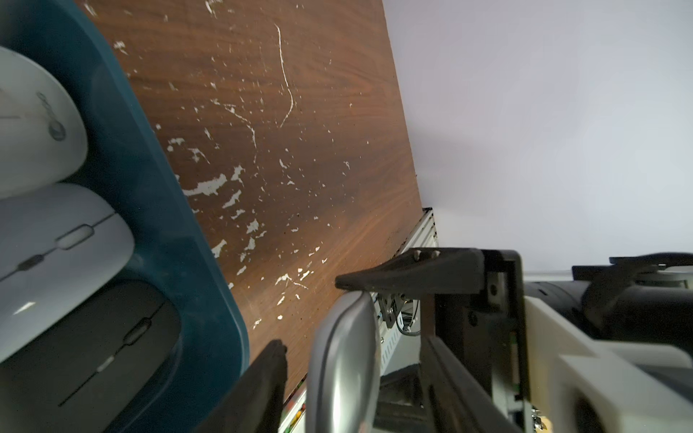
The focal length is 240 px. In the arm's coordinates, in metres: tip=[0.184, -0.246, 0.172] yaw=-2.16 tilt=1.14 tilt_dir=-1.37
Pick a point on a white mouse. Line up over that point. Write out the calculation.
White mouse: at (66, 238)
Going straight down, the gripper lands at: (183, 319)
Offset right in the picture ≈ -0.063 m
Offset up in the picture ≈ 0.044 m
Picture right, in the arm's axes = (cos(yaw), sin(yaw)) = (cos(-2.16), sin(-2.16)) = (-0.556, -0.831)
Picture up, in the arm's axes = (-sin(yaw), cos(yaw)) = (0.831, -0.556)
Move = offset right * picture right + offset up * picture up = -0.063 * (-0.556, -0.831) + 0.044 * (0.831, -0.556) = (0.072, 0.028) m
New position = tip + move = (0.184, -0.246) + (0.072, 0.028) = (0.256, -0.218) m
Distance to move = sqrt(0.072^2 + 0.028^2) = 0.077 m
Lined up before moving (within 0.02 m)? 0.077 >= 0.02, so no
